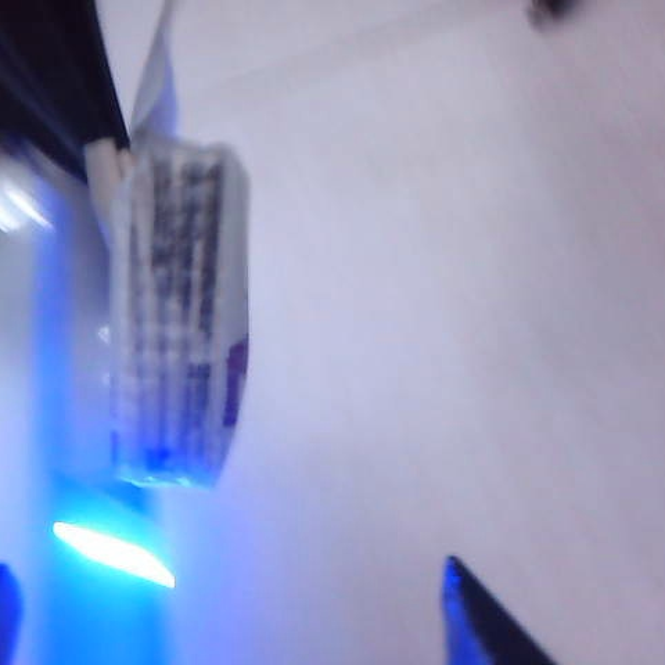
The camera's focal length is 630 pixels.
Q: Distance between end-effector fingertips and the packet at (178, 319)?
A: 5.6 centimetres
